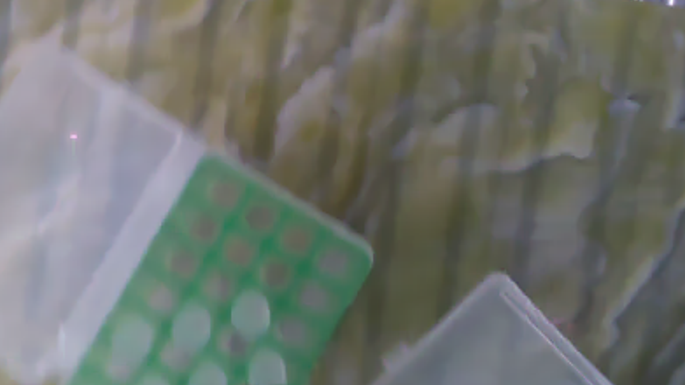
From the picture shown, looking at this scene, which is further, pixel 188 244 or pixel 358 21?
pixel 358 21

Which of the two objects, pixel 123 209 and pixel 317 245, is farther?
pixel 123 209

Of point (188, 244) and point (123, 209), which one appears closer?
point (188, 244)

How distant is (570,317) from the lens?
47.7cm

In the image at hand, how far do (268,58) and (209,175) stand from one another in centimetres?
15.1

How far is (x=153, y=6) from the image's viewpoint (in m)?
0.45

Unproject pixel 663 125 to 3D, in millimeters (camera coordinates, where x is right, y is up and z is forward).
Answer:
(185, 39, 478)

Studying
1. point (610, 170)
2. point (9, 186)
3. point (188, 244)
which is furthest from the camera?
point (610, 170)

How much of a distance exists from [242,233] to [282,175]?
0.14 meters

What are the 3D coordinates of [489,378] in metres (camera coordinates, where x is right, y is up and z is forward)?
(0.085, -0.109, 0.472)

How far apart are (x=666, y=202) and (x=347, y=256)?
0.24 m

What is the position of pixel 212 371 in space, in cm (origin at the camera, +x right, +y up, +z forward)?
(-5.3, -7.4, 32.2)

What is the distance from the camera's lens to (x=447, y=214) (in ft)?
1.54

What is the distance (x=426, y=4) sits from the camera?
0.46 m

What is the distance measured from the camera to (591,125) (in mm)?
474

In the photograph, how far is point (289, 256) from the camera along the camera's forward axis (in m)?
0.33

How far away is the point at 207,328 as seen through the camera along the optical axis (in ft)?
1.06

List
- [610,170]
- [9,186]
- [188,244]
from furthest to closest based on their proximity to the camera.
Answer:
1. [610,170]
2. [9,186]
3. [188,244]

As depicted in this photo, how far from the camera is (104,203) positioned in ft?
1.48

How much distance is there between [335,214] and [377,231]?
2.7 cm

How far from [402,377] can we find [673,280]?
0.551 feet

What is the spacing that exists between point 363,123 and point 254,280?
165 mm

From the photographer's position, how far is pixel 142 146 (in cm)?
45.1
